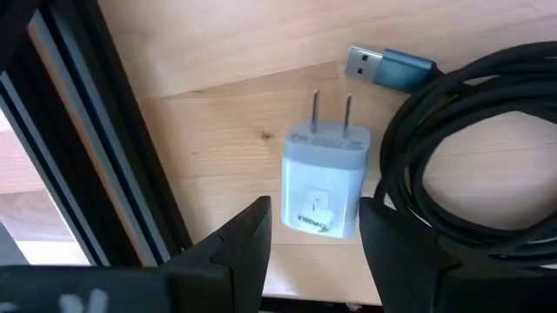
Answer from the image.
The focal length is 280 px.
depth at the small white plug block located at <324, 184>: 0.103 metres
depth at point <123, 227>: 0.183 metres
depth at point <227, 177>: 0.156 metres
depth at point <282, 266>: 0.173 metres
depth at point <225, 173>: 0.155 metres
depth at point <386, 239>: 0.080 metres
